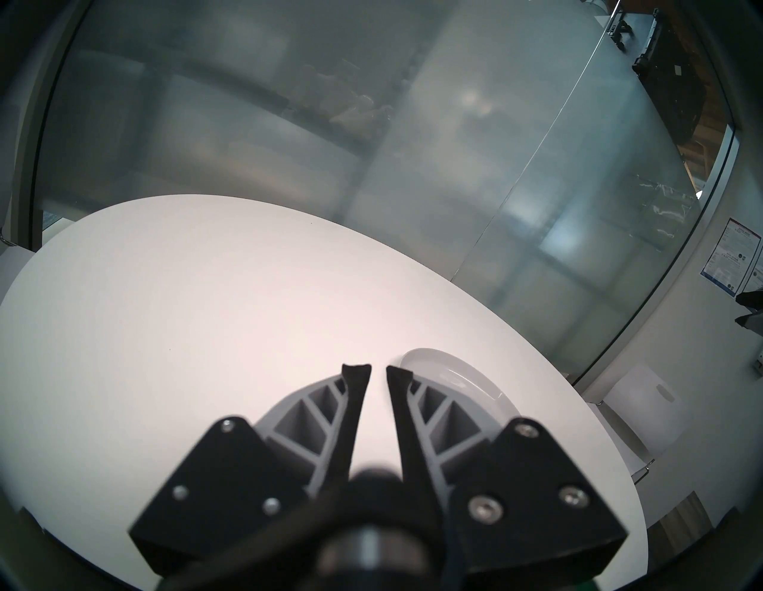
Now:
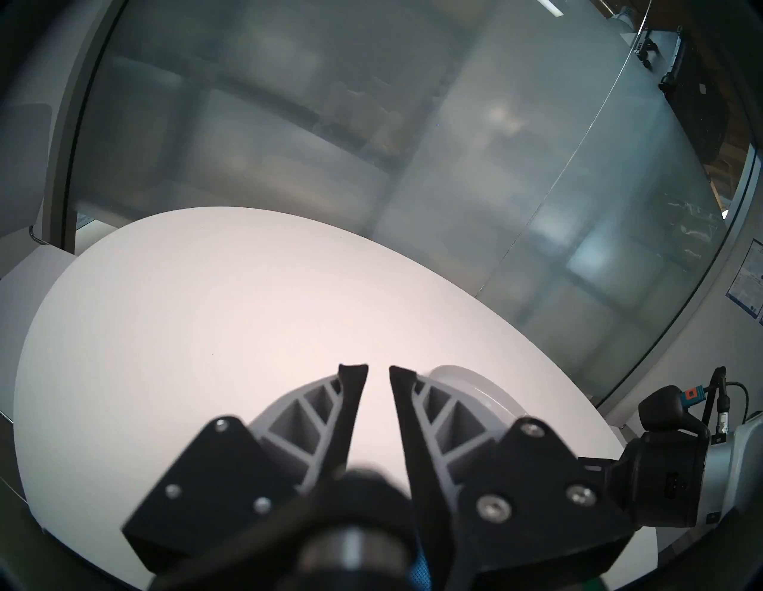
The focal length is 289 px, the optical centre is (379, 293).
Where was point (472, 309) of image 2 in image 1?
[448, 292]
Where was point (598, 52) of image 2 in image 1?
[570, 35]
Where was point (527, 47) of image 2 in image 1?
[498, 29]
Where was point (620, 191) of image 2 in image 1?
[592, 173]
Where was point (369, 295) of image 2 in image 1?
[343, 281]
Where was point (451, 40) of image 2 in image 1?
[421, 22]
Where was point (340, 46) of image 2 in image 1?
[308, 29]
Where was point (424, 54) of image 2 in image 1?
[394, 36]
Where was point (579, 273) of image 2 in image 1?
[552, 254]
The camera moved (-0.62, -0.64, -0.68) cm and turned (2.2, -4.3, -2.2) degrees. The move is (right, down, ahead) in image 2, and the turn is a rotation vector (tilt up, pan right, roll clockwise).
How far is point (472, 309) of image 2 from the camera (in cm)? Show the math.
In image 1: (448, 292)
Lens distortion: small
Without the rotation = (448, 292) rotated by (-2.2, 4.3, 2.2) degrees = (471, 306)
Shift in y = 306 − 309 = -3 px, too small to triangulate
Estimated depth ≈ 73.9 cm
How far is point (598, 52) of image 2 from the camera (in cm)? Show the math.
In image 1: (570, 35)
Lens distortion: too large to triangulate
Estimated depth ≈ 68.8 cm
